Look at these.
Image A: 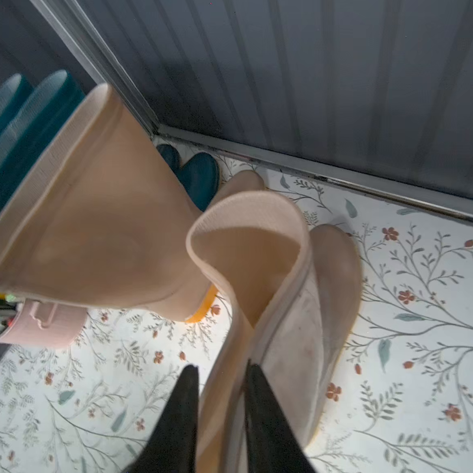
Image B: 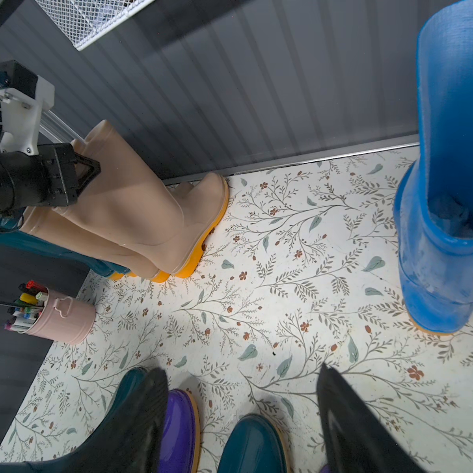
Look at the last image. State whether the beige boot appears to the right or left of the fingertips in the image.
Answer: Left.
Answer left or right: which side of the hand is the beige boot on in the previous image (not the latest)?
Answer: Left.
